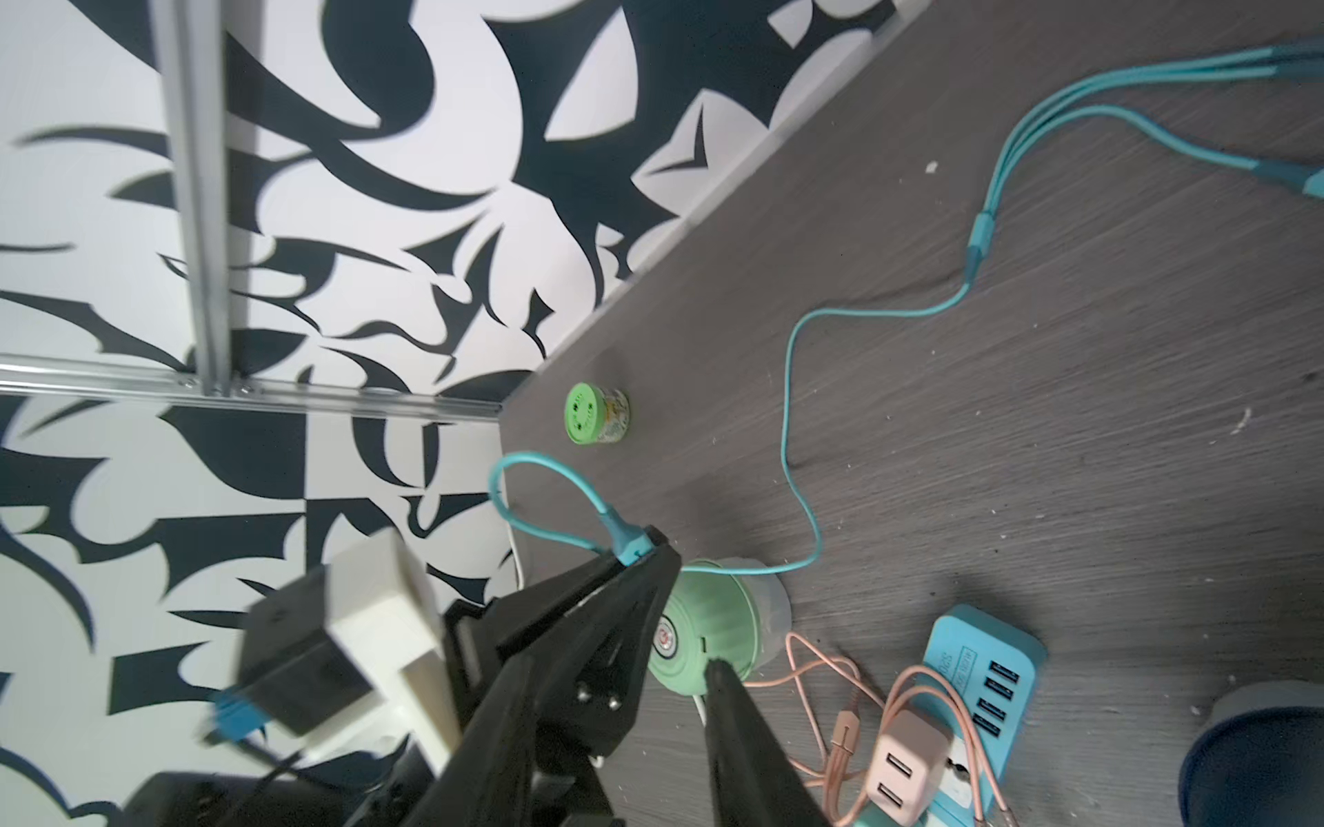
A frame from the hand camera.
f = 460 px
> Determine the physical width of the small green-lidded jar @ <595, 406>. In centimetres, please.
Close to 7.9 cm.
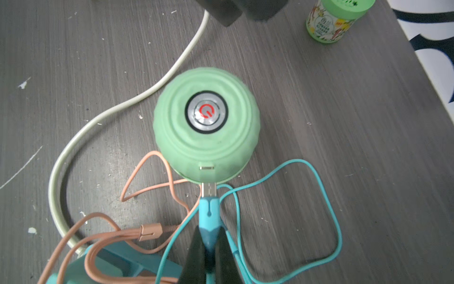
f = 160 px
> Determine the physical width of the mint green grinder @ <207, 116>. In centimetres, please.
Close to 7.3 cm.
